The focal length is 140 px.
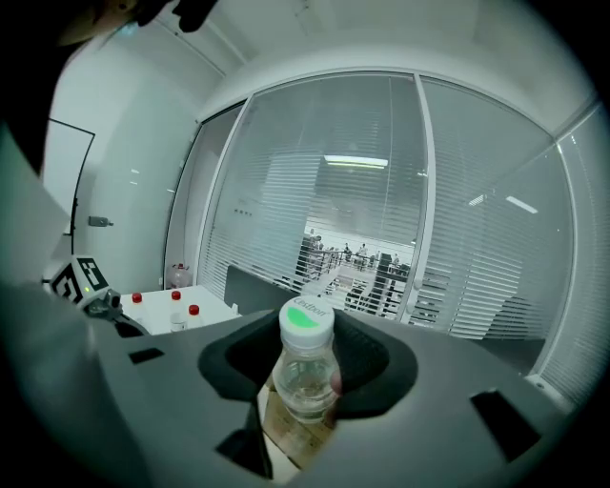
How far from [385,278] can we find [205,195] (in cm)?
244.2

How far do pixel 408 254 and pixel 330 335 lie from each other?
553mm

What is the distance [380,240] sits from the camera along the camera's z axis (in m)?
0.533

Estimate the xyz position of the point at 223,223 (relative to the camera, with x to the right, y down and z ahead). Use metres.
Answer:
(-0.557, -0.102, 0.882)

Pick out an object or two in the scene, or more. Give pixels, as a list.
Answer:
- bottle (306, 376)

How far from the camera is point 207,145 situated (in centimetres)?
166.5

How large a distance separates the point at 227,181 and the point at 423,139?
3.841 ft

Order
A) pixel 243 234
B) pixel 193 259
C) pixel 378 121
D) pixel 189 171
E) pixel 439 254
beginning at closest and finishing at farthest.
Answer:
pixel 439 254 < pixel 378 121 < pixel 243 234 < pixel 189 171 < pixel 193 259

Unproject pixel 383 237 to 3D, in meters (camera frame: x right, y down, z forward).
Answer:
(0.304, -0.004, 0.528)

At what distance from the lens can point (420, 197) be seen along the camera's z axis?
1.552ft

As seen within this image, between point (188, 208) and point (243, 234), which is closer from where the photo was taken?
point (243, 234)

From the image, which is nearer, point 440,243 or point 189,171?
point 440,243

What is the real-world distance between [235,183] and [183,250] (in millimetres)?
1615

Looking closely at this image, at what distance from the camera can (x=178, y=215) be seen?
1559 millimetres

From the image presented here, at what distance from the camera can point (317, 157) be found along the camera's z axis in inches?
25.89

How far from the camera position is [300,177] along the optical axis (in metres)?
0.689

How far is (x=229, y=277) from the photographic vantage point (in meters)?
0.732

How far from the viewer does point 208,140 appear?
1.636 meters
